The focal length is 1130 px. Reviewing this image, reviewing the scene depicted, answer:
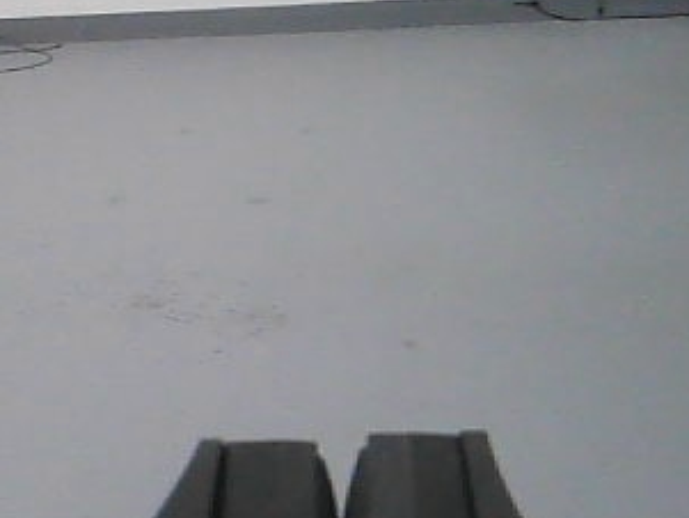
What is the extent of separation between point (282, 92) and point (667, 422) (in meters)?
1.804

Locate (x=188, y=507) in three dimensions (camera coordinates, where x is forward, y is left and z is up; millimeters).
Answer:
(134, 18, -29)

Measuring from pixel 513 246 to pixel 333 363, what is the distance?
1.664 feet

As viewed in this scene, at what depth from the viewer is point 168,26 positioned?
3.781 metres

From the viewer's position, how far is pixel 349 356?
6.125 ft

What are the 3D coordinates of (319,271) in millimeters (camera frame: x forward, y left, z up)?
(2158, 46, -25)

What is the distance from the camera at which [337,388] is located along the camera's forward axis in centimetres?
178.3

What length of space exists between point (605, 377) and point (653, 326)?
0.170 metres

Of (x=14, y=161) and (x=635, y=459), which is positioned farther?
(x=14, y=161)

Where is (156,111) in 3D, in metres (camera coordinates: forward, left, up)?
(3.122, 0.517, 0.408)

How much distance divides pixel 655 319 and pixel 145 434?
0.849 metres

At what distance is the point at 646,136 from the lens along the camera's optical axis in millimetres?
2617

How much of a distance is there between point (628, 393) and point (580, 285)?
0.347 meters

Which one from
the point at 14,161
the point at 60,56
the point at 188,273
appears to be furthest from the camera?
the point at 60,56

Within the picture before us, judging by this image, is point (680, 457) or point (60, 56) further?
point (60, 56)

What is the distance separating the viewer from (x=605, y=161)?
2.511 meters

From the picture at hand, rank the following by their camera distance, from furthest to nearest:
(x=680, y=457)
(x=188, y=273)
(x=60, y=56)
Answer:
(x=60, y=56) → (x=188, y=273) → (x=680, y=457)

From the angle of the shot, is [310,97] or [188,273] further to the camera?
[310,97]

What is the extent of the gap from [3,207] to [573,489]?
160.0 centimetres

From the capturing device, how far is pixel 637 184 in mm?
2377

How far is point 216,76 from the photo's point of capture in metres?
3.367

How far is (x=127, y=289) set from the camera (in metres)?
2.162

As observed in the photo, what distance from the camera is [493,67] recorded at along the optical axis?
3201 millimetres
